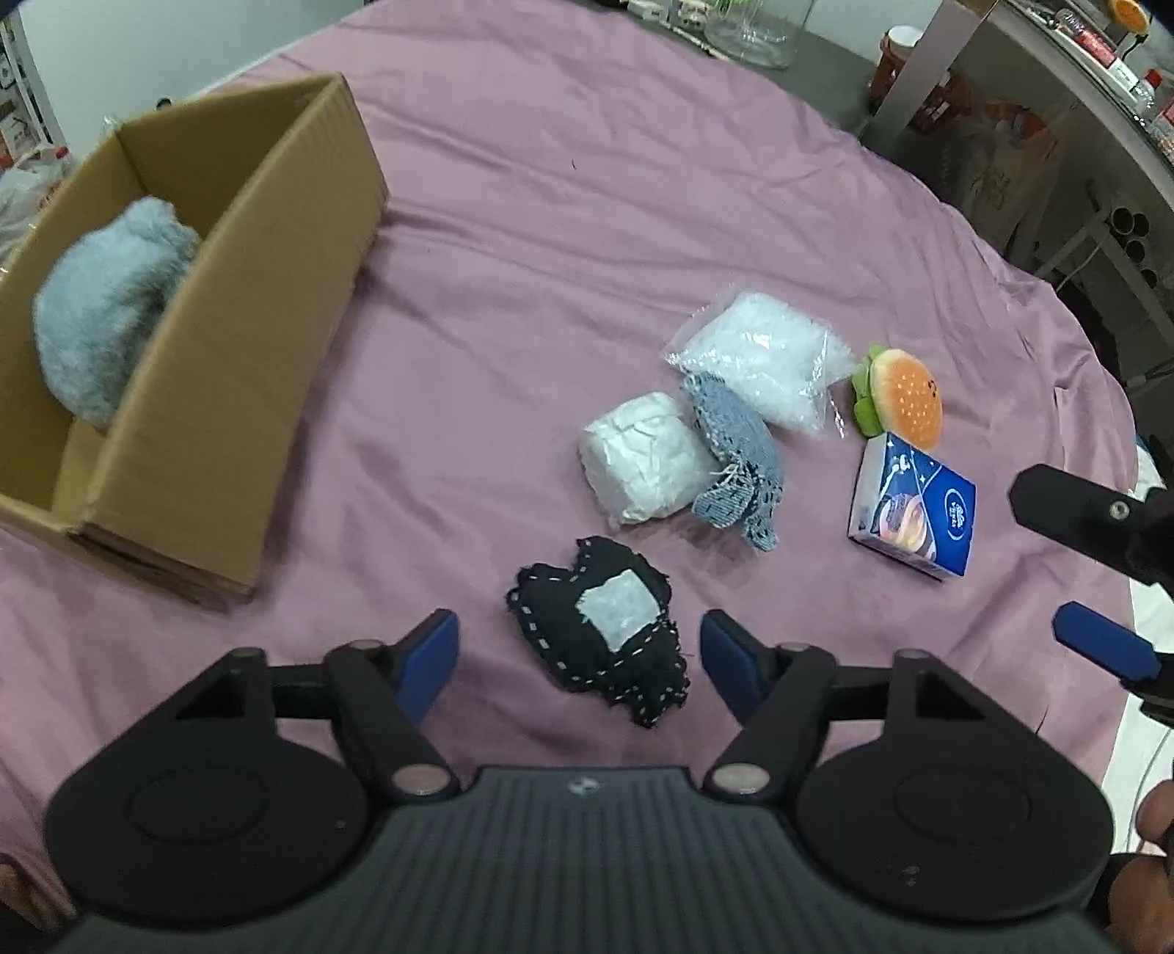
Which object has less sideways clearance from the picture's right border, the burger plush near 907,397 or the white wad near 646,459?
1: the burger plush
2: the white wad
1

If I stand where the camera is, which way do I move my hand to go from the burger plush near 907,397 to the white wad near 646,459, right or left?
1: right
2: left
2

